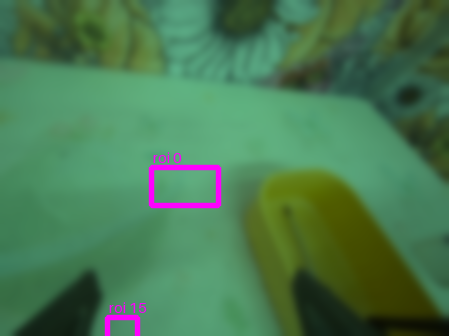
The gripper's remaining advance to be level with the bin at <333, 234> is 16.7 cm.
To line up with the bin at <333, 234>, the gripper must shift right.
